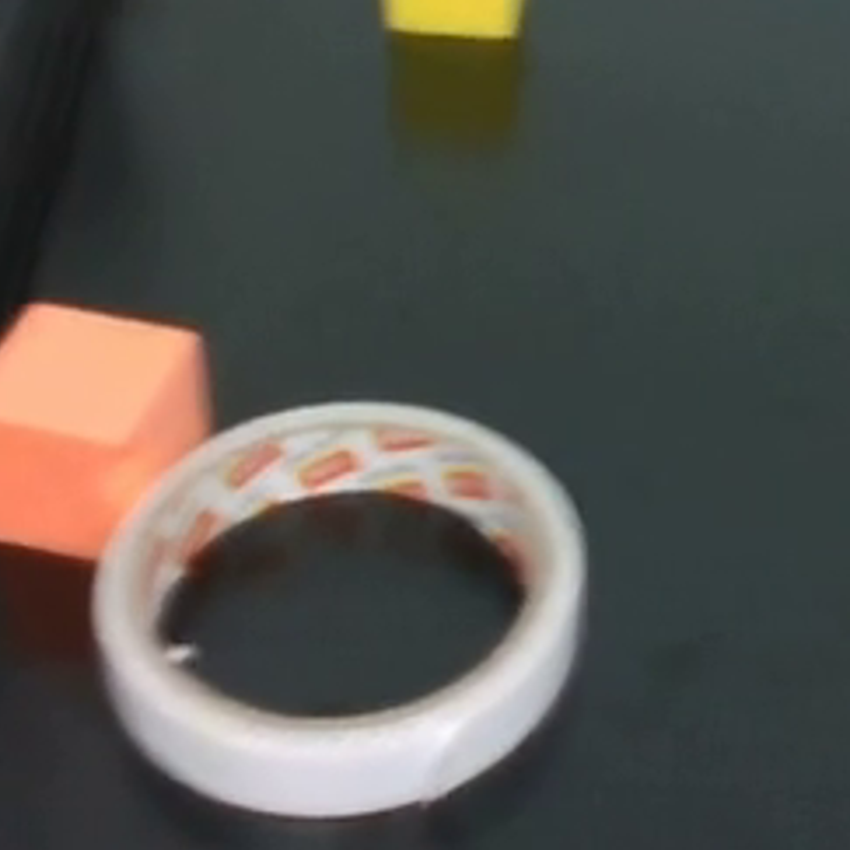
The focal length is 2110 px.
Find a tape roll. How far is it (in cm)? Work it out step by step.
Pixel: (253, 757)
Opposite edges: (92, 610), (582, 610)
Apparent size = 582 - 92 = 490 px
Physical size ≈ 9.5 cm
Distance = focal length * physical size / apparent size = 2110 * 9.5 / 490 = 40.9 cm
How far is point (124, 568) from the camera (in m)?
0.42
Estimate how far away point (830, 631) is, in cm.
44.8
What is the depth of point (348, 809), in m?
0.40
